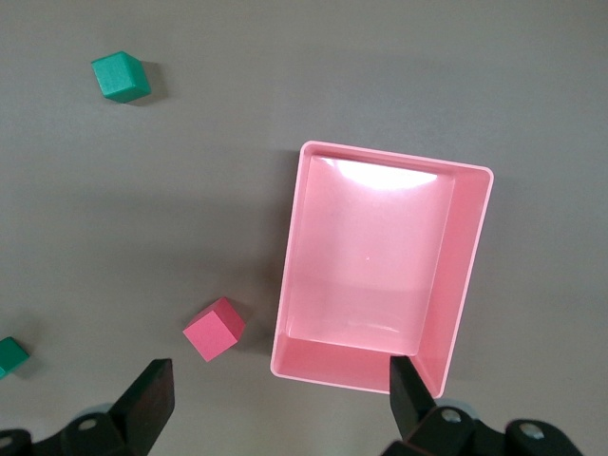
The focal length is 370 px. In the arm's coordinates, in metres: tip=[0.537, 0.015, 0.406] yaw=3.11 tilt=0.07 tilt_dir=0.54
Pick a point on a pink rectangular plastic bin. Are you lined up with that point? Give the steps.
Pink rectangular plastic bin: pixel (385, 230)
Spot straight below the gripper: (313, 227)
Error right in the image ≈ 0.109 m
Error up in the image ≈ -0.006 m
Image right, in the arm's axes = (cos(yaw), sin(yaw)) = (cos(3.11), sin(3.11)) = (-1.000, 0.032)
Image up, in the arm's axes = (-sin(yaw), cos(yaw)) = (-0.032, -1.000)
Move = error right × image right + error up × image up = 0.109 × (-1.000, 0.032) + (-0.006) × (-0.032, -1.000) = (-0.109, 0.009) m
New position = tip + move = (0.537, 0.015) + (-0.109, 0.009) = (0.428, 0.024) m
Length of the move = √((-0.109)² + 0.009²) = 0.109 m
Lined up (within 0.02 m)? 0.109 ≥ 0.02, so no
